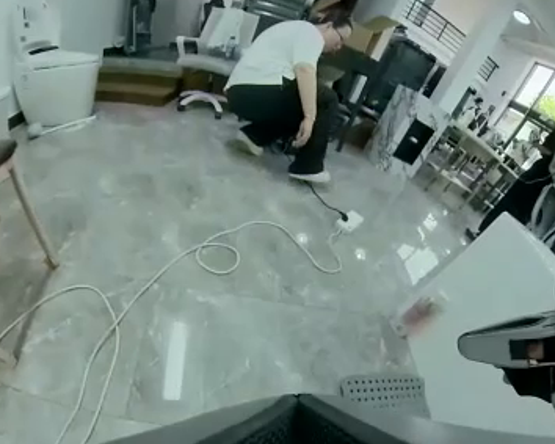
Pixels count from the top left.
(1) Of the spot at x=154, y=294 and the spot at x=108, y=200, which is a longer way from the camera?
Solution: spot at x=108, y=200
(2) Say how much deeper the spot at x=253, y=68 sits than the spot at x=450, y=302. Measure in centimetres. Leave out the unit.
Solution: 49.0
(3) The spot at x=110, y=300 vs the spot at x=414, y=79: is the first one farther from the camera?
Solution: no
(4) What distance is the spot at x=425, y=374 from the camera at (centimetres)? Leave out the unit.
Solution: 65.9
(5) How distant is the spot at x=110, y=300 from the spot at x=414, y=79 (centimetres)? Leave out the unit.
Solution: 337.8
